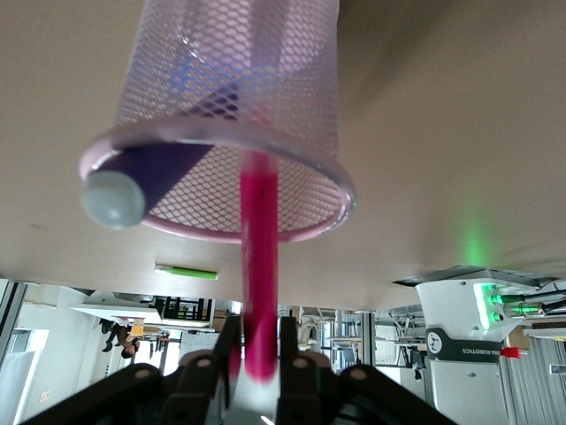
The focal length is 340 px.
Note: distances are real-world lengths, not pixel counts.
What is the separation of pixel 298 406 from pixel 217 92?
86mm

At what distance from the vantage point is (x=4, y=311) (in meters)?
0.97

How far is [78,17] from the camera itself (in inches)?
6.48

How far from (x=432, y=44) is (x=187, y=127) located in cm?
14.5

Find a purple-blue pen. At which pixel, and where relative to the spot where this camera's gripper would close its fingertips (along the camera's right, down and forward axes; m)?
(164,168), offset (-0.022, -0.072, -0.071)

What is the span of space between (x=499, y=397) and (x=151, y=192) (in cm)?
68.7

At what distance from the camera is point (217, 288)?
0.94 metres

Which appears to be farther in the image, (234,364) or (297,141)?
(234,364)

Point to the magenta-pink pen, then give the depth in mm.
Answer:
[260, 266], 127 mm

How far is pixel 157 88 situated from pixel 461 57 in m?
0.15

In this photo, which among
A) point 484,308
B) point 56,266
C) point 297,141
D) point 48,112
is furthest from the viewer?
point 56,266

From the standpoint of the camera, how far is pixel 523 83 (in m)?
0.19

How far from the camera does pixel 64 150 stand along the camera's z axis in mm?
286

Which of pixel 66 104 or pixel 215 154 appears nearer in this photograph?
pixel 215 154

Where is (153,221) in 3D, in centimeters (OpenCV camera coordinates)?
(-5.5, 0.3, 14.3)

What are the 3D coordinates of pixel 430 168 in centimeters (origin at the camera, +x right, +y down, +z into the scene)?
(11.9, -3.7, 28.1)

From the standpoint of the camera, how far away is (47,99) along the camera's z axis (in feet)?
0.73

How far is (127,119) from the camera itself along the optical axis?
102 mm

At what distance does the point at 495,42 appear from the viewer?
0.17m
